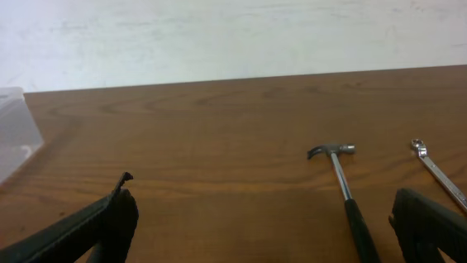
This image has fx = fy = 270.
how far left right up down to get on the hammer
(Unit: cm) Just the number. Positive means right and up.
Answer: (9.5, -14.3)
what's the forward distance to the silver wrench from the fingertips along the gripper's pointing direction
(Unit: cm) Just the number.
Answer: 16.2
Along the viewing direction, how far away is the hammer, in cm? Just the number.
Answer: 24.8
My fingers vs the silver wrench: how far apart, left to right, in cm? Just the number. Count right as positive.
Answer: 21.6
